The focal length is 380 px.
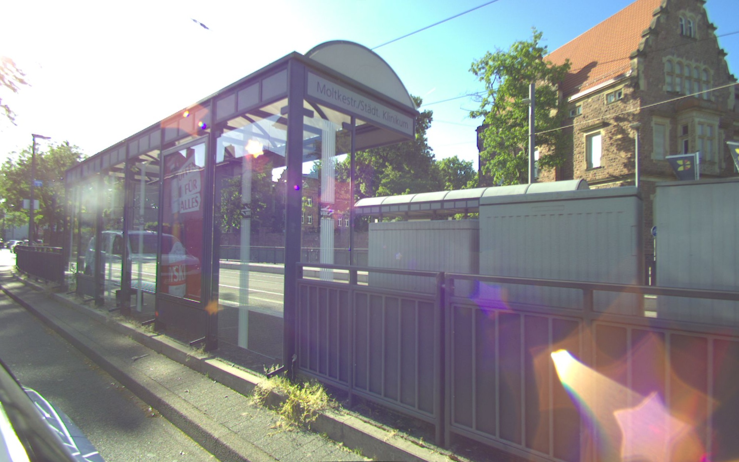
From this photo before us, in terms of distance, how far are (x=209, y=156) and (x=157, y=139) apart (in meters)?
1.60

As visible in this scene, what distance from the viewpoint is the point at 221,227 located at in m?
4.17

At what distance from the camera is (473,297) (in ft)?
36.3

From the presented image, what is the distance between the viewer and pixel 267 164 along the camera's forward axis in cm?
618

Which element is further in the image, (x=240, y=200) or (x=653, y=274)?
(x=240, y=200)

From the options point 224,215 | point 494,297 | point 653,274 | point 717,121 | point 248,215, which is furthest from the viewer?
point 717,121

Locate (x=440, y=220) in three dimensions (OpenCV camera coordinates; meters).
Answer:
(0.47, -0.06, 2.36)

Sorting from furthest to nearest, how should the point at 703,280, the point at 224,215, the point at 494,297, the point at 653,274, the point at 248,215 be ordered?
the point at 494,297
the point at 224,215
the point at 248,215
the point at 653,274
the point at 703,280

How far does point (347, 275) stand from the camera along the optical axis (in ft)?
50.1

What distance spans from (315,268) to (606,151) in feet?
72.6

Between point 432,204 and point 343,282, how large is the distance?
464 cm

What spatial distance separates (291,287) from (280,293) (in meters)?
1.93

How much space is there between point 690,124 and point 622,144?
4121mm

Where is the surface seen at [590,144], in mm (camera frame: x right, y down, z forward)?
(16712, -6090, 28310)

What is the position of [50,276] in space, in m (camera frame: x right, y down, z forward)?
(-7.69, 1.11, 9.44)

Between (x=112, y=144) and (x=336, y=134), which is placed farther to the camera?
(x=112, y=144)

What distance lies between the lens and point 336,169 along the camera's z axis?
11.6 feet

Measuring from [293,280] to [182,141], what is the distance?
11.6 metres

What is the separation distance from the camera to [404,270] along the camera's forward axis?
53.0ft

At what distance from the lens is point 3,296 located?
32.8ft

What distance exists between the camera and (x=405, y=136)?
15.0ft

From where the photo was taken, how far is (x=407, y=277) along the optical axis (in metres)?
13.6

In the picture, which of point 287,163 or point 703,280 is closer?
point 703,280
